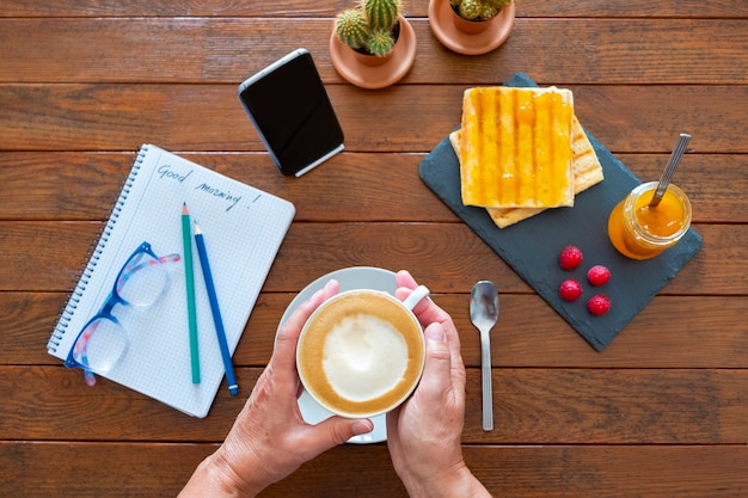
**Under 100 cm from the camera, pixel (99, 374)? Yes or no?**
Yes.

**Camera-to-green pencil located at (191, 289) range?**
About 85.8 cm.

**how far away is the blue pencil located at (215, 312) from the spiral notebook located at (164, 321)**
About 5.1 cm.

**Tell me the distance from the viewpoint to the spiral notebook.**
About 86.2 cm.

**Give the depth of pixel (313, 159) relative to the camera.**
About 87.8 cm.

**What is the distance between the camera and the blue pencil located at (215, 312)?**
About 85.2 cm.

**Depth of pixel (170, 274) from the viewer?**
About 86.8 cm.

